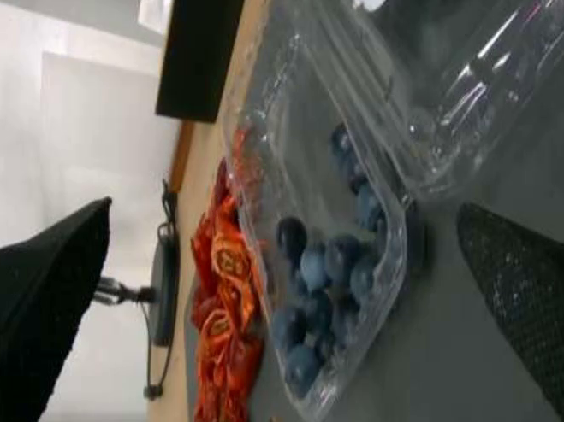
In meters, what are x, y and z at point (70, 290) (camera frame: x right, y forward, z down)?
(-0.050, 0.094, 0.014)

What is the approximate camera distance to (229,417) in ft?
1.095

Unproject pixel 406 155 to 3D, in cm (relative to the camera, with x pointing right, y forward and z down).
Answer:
(5.5, 19.0, -1.8)

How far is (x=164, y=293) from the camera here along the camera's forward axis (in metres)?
0.651

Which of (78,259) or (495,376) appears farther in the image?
(495,376)

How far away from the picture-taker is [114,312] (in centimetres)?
91.8

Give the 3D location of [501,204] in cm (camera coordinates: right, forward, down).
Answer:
(7.5, 14.9, -0.2)

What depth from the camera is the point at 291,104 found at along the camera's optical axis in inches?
12.25

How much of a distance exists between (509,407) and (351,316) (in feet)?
0.212

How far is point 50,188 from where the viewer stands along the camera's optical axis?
703 mm

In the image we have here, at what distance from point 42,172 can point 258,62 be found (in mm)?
492

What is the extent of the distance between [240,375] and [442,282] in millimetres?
189

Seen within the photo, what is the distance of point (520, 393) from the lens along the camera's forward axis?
0.139 m

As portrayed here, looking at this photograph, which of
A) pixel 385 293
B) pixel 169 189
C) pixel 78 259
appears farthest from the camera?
pixel 169 189

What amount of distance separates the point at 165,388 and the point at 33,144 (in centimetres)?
36.9

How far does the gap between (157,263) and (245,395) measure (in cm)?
41.7

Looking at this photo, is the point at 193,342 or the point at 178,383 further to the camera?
the point at 178,383

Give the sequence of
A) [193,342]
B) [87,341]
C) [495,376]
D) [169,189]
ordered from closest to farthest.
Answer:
1. [495,376]
2. [193,342]
3. [169,189]
4. [87,341]

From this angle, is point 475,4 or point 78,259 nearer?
point 78,259

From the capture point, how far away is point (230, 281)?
0.356m

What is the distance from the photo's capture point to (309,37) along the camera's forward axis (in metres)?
0.288

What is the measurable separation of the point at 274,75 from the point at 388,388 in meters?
0.219

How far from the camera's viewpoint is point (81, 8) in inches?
23.61
